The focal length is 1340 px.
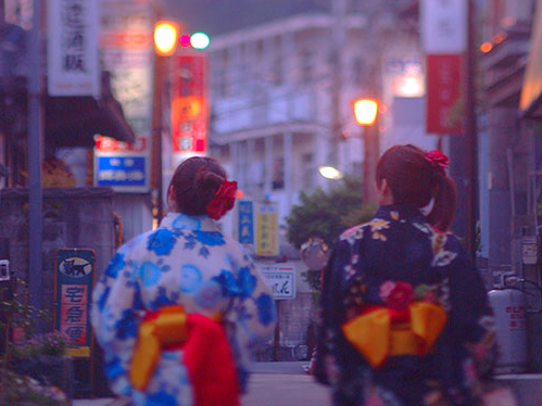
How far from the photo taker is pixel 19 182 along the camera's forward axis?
23.3 m

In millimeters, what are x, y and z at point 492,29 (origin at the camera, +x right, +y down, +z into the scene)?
(6705, -5241, 40453)

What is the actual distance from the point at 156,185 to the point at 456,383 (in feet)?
53.9

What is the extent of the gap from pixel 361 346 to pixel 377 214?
65 centimetres

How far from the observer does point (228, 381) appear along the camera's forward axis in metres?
5.85

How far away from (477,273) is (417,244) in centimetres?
28

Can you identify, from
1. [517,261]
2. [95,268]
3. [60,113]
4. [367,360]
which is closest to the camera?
[367,360]

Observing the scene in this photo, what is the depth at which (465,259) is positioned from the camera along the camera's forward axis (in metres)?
5.80

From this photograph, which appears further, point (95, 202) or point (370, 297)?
point (95, 202)

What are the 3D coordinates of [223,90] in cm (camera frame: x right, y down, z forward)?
(-139, -327, 3889)

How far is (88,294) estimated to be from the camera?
1761 cm

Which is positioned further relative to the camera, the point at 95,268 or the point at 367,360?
the point at 95,268

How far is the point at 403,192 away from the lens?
5973mm

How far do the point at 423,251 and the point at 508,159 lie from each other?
11304 mm

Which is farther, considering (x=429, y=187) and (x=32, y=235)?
(x=32, y=235)

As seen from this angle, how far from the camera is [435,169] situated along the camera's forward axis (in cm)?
604

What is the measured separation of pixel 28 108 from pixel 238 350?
545 inches

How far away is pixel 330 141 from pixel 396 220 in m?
19.2

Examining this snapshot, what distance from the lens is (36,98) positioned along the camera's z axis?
17.9 metres

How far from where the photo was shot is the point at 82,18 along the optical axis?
19.6 meters

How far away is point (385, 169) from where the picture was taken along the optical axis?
6033 millimetres

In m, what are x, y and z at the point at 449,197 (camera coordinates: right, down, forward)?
(0.81, -0.03, 6.08)

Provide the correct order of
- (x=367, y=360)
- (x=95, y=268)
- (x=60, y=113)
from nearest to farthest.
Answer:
(x=367, y=360) → (x=95, y=268) → (x=60, y=113)
